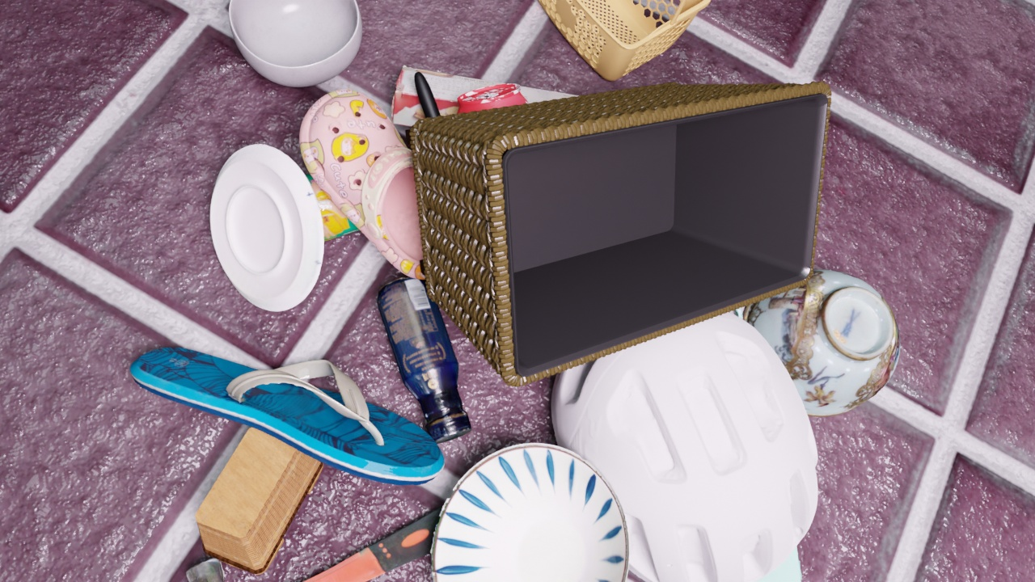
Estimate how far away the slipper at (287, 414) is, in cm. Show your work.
Opposite edges: (132, 362), (443, 465)
Real size parallel to the image plane ≈ 29.1 cm
Size in the image = sqrt((443 - 132)^2 + (465 - 362)^2) = 328 px
Focal length ≈ 740 px
Depth = focal length * real size / size in the image = 740 * 29.1 / 328 = 65.7 cm
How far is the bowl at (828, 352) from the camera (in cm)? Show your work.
Opposite edges: (795, 288), (871, 397)
Real size parallel to the image plane ≈ 13.5 cm
Size in the image = sqrt((871 - 795)^2 + (397 - 288)^2) = 133 px
Depth = focal length * real size / size in the image = 740 * 13.5 / 133 = 75.1 cm
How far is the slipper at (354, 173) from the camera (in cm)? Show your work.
Opposite edges: (299, 135), (424, 278)
Real size parallel to the image plane ≈ 17.4 cm
Size in the image = sqrt((424 - 299)^2 + (278 - 135)^2) = 190 px
Depth = focal length * real size / size in the image = 740 * 17.4 / 190 = 67.8 cm
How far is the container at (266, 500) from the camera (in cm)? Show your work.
Opposite edges: (285, 443), (220, 559)
Real size parallel to the image plane ≈ 11.5 cm
Size in the image = sqrt((285 - 220)^2 + (559 - 443)^2) = 133 px
Depth = focal length * real size / size in the image = 740 * 11.5 / 133 = 64.0 cm
